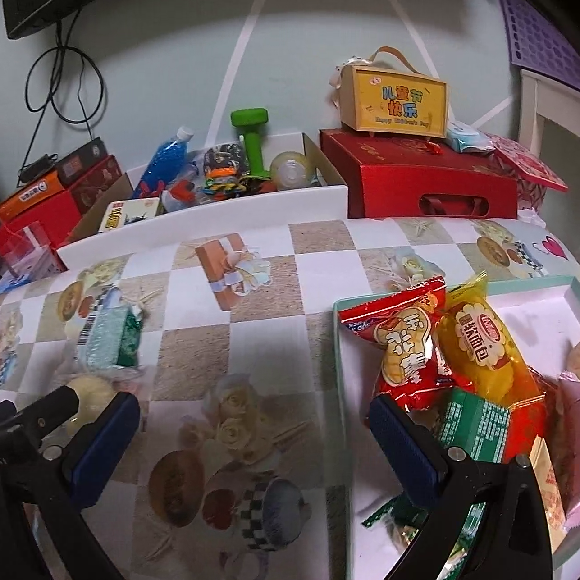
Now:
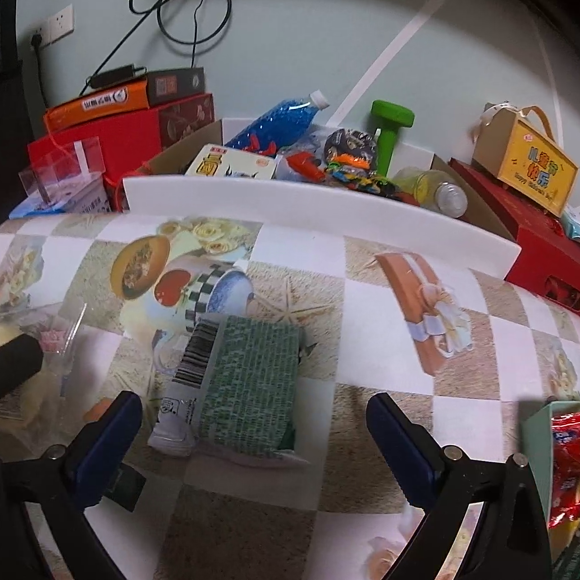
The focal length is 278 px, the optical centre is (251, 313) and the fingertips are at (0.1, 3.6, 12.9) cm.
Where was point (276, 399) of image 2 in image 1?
[113, 339]
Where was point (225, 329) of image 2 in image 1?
[98, 316]
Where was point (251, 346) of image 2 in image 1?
[106, 320]
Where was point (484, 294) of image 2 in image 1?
[295, 239]
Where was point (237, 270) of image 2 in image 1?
[114, 287]
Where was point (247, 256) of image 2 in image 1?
[119, 277]
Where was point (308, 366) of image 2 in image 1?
[147, 325]
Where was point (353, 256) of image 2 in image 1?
[179, 254]
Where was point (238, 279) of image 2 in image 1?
[115, 292]
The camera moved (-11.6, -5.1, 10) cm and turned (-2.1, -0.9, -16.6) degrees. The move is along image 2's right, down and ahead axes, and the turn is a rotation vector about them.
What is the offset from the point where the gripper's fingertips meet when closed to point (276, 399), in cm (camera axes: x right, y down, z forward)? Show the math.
Match in image 1: (113, 339)
Lens distortion: too large to triangulate
Depth by eye ≈ 10.3 cm
Right of the camera = (x − centre x) × depth ÷ focal length = (276 − 251) × 10.3 ÷ 278 = 0.9 cm
Down from the camera = (y − centre y) × depth ÷ focal length = (399 − 313) × 10.3 ÷ 278 = 3.2 cm
Offset = (right, down, depth) − fingertips = (0.9, 3.2, 10.3) − (0.1, 3.6, 12.9) = (0.8, -0.4, -2.6) cm
Between the fingers? maybe
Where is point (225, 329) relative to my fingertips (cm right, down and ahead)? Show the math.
Match in image 1: (98, 316)
Lens distortion: too large to triangulate
Depth by eye ≈ 12.2 cm
Right of the camera = (x − centre x) × depth ÷ focal length = (225 − 251) × 12.2 ÷ 278 = -1.1 cm
Down from the camera = (y − centre y) × depth ÷ focal length = (329 − 313) × 12.2 ÷ 278 = 0.7 cm
Offset = (right, down, depth) − fingertips = (-1.1, 0.7, 12.2) − (0.1, 3.6, 12.9) = (-1.2, -2.9, -0.7) cm
Between the fingers? no
